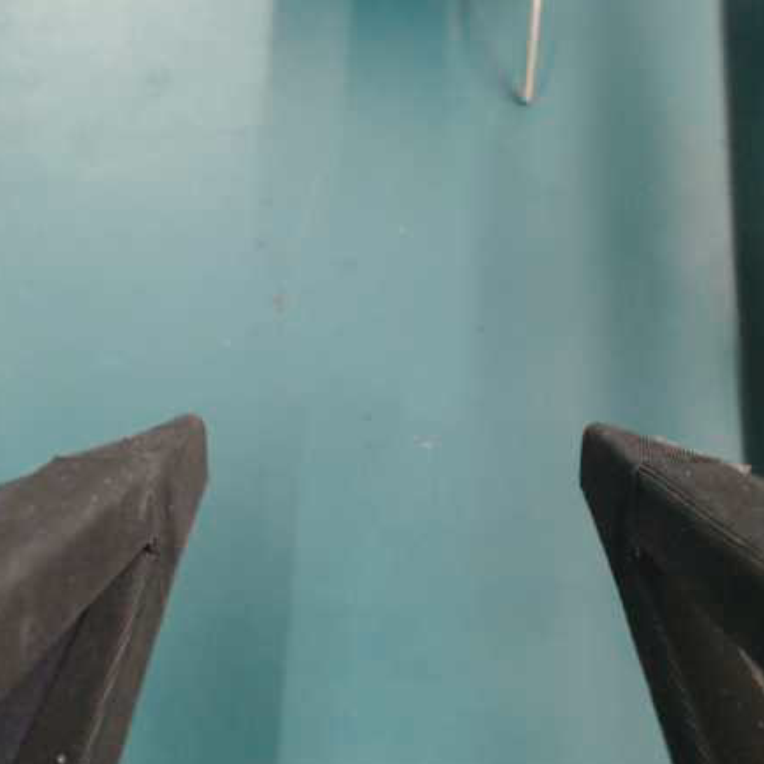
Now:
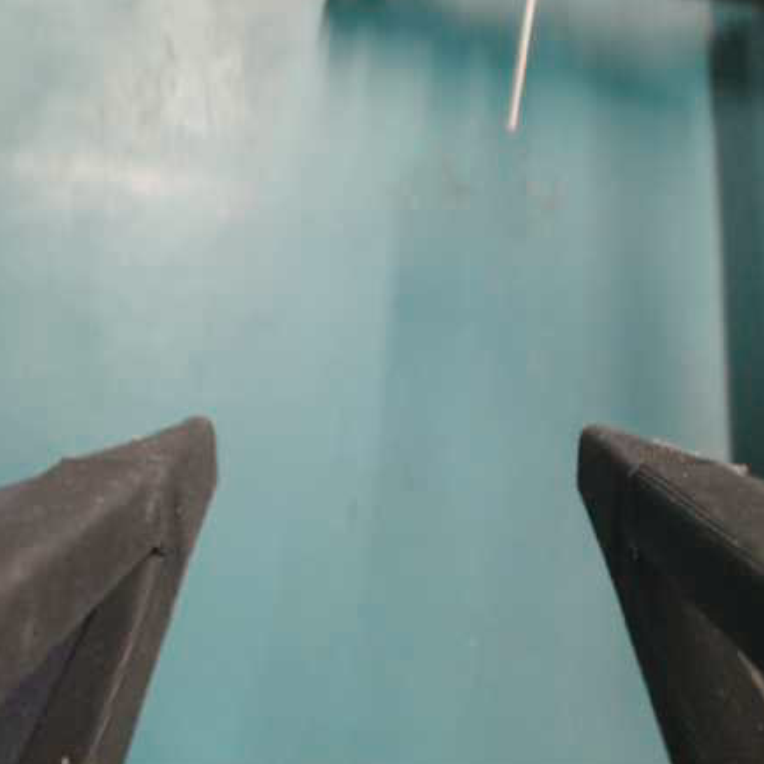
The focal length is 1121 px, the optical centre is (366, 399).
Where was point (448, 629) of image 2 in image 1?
[397, 436]
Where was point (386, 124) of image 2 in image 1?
out of view
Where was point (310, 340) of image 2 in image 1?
[224, 101]
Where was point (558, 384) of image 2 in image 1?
[527, 143]
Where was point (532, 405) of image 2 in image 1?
[495, 170]
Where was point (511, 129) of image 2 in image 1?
out of view
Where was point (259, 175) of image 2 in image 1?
out of view
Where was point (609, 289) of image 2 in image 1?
[587, 28]
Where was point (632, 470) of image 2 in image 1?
on the gripper
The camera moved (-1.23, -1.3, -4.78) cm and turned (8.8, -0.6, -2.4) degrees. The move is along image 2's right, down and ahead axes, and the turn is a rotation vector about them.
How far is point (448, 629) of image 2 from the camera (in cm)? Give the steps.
In image 1: (397, 436)
Lens distortion: small
Without the rotation = (397, 436) rotated by (-8.8, 0.6, 2.4) degrees = (404, 612)
Disparity in x = 404 - 448 = -44 px
Pixels from centre = 404 - 366 = 38 px
Depth = (focal length * move right - pixels from centre * move ahead) / disparity = (1121 * (-1.23) - 38 * (-4.78)) / (-44) = (-1378.83 - (-181.64)) / (-44) = -1197.19 / (-44) = 27.2 cm
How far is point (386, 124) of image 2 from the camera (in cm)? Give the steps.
In image 1: out of view, so can't triangulate
Depth ≈ 35.8 cm
